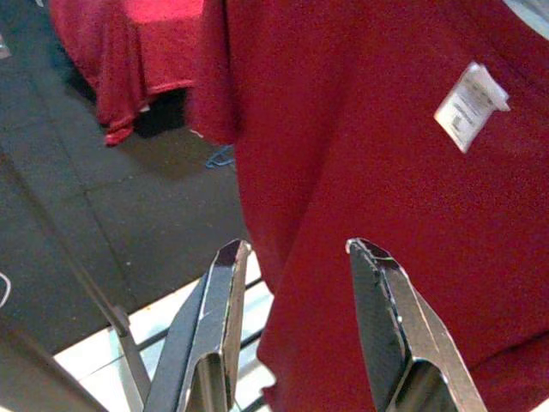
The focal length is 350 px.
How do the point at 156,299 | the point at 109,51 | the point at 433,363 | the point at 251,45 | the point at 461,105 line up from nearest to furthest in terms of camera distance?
1. the point at 433,363
2. the point at 461,105
3. the point at 251,45
4. the point at 156,299
5. the point at 109,51

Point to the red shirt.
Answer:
(386, 172)

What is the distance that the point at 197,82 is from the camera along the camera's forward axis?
383 mm

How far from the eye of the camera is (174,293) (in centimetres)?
90.9

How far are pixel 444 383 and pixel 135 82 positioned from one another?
1309 mm

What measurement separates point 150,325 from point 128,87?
2.660ft

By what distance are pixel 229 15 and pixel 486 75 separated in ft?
0.781

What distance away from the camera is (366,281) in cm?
9.3

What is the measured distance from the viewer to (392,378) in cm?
7.4

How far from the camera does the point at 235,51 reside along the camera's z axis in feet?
1.146

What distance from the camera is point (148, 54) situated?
1091 mm

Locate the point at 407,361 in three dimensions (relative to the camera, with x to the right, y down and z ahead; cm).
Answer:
(2.6, 3.1, 6.8)

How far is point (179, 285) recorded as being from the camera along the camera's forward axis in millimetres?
924

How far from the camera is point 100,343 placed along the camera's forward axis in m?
0.819

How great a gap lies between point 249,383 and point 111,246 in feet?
1.749

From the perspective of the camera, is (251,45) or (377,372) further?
(251,45)

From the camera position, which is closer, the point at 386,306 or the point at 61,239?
the point at 386,306

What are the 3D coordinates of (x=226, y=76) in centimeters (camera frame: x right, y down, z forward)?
(-5.1, -13.4, 36.9)
